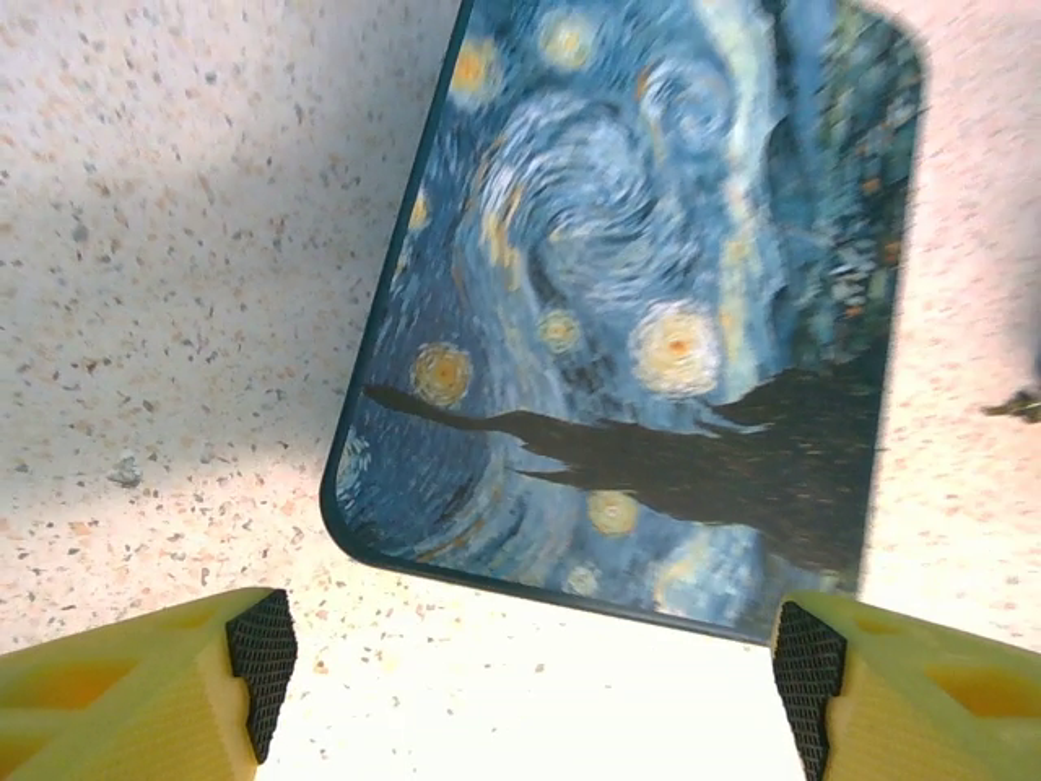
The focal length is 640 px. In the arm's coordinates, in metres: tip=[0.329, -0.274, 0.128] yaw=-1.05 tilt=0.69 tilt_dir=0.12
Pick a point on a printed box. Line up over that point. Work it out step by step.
Printed box: at (651, 326)
Where the gripper would land: (475, 586)
Offset right in the image ≈ 0.040 m
Offset up in the image ≈ 0.057 m
Image right, in the arm's axes = (cos(yaw), sin(yaw)) = (cos(-1.05), sin(-1.05)) = (0.498, -0.867)
Image up, in the arm's axes = (-sin(yaw), cos(yaw)) = (0.867, 0.498)
Move = offset right × image right + offset up × image up = 0.040 × (0.498, -0.867) + 0.057 × (0.867, 0.498) = (0.069, -0.006) m
Goal = tip + move = (0.329, -0.274) + (0.069, -0.006) = (0.398, -0.280) m
Distance to move = √(0.069² + (-0.006)²) = 0.069 m
Lined up before moving (within 0.02 m)? 0.069 ≥ 0.02, so no
